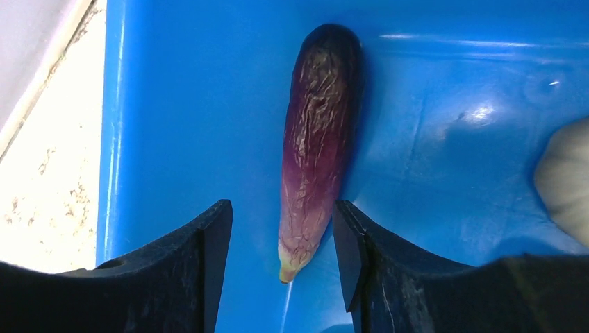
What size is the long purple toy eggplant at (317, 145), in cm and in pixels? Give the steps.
Real size ≈ 15.6 cm
Edges: (299, 271), (335, 24)
Size in pixels = √((335 - 299)² + (271 - 24)²) = 250 px
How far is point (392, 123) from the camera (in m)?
0.18
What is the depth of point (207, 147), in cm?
14.2
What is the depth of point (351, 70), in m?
0.16
